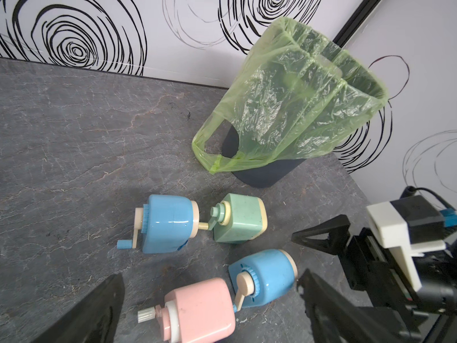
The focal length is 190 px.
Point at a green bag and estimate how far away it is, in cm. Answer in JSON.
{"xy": [303, 94], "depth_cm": 24.6}
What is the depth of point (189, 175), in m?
0.384
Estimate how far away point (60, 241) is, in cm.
25.0
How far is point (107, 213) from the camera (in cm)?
29.0
